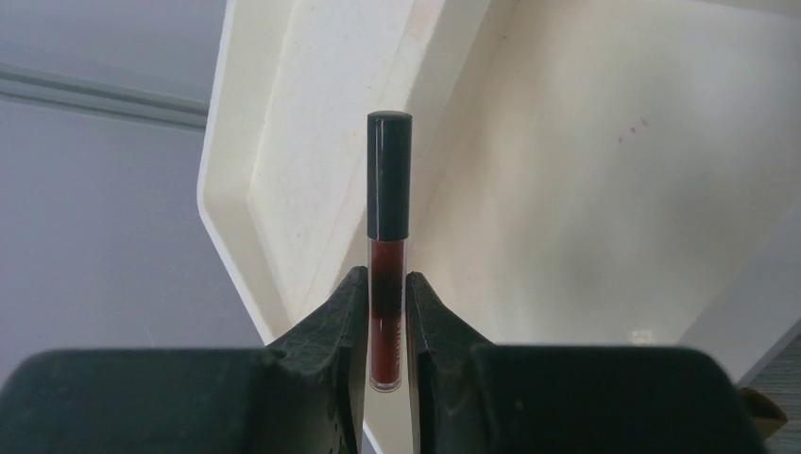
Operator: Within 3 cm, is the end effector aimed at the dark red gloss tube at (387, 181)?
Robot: no
